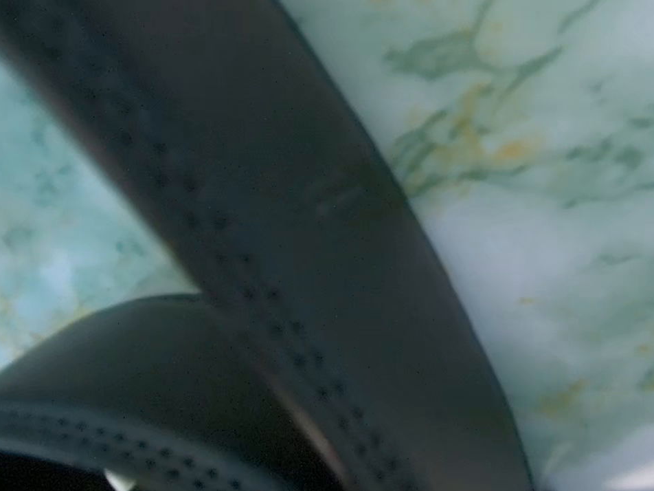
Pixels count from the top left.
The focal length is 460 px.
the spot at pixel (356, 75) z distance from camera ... 6.8 centimeters
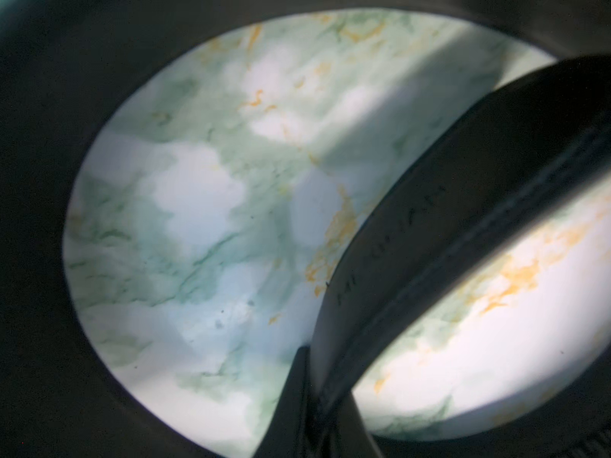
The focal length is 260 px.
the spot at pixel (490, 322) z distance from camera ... 9.0 centimeters
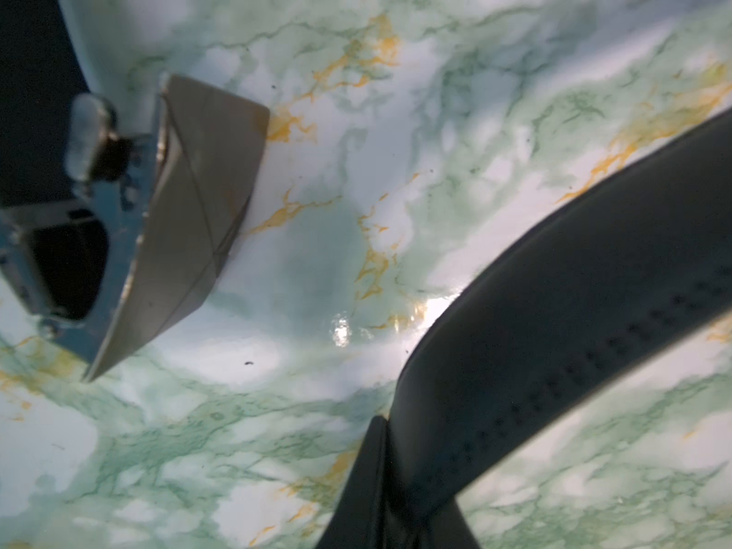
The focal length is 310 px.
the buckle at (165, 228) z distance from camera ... 7.0 centimeters
